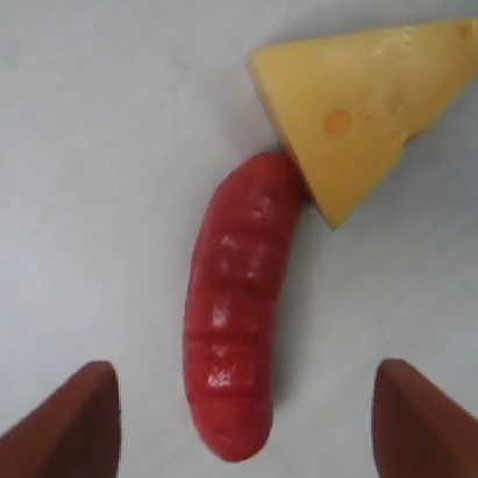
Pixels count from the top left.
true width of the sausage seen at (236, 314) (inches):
1.0
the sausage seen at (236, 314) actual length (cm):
9.2
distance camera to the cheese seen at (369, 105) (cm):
14.7
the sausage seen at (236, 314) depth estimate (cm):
16.1
